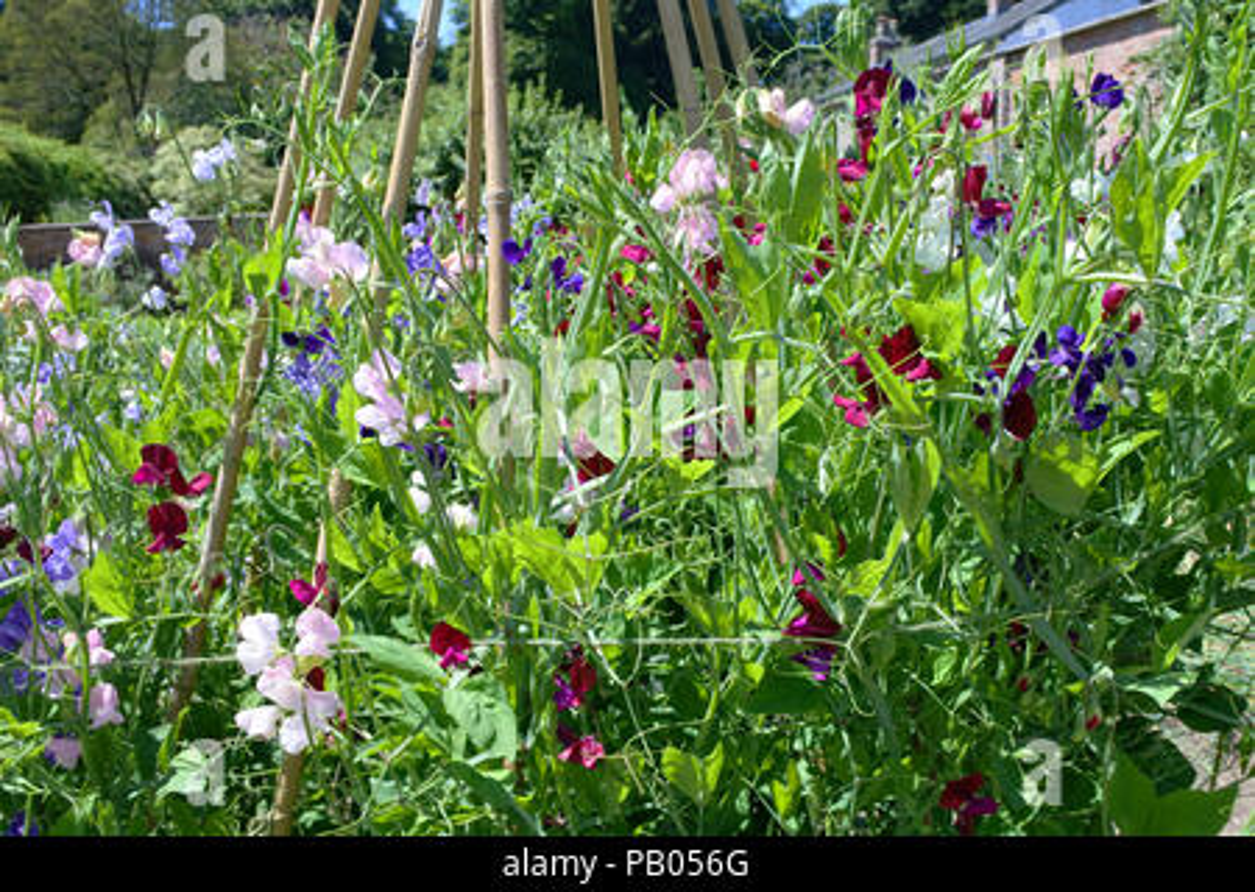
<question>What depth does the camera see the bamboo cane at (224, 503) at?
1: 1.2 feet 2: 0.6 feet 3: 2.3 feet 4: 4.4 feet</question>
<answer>4: 4.4 feet</answer>
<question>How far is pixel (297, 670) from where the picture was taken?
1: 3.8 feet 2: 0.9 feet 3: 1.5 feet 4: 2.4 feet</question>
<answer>1: 3.8 feet</answer>
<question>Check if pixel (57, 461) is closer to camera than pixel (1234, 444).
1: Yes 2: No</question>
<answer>2: No</answer>
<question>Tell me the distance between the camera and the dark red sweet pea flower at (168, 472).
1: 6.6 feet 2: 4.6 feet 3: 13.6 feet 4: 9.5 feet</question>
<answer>2: 4.6 feet</answer>
